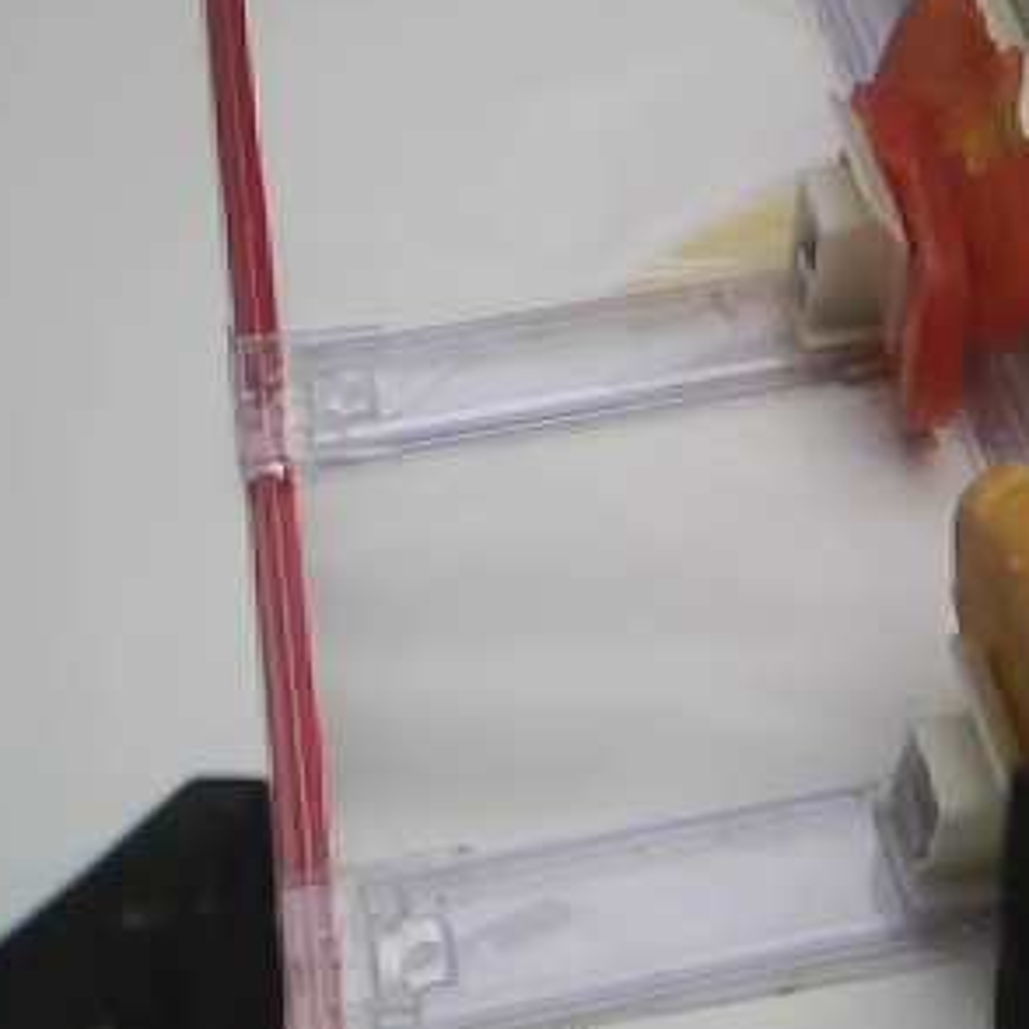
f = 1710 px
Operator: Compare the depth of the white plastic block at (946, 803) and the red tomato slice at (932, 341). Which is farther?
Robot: Farther: the red tomato slice
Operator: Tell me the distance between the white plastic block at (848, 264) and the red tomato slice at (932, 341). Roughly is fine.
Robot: About 0.03 m apart.
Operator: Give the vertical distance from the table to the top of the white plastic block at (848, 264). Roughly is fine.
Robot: Its top is 0.05 m up.
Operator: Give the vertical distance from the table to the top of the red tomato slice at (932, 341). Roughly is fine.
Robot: Its top is 0.05 m up.
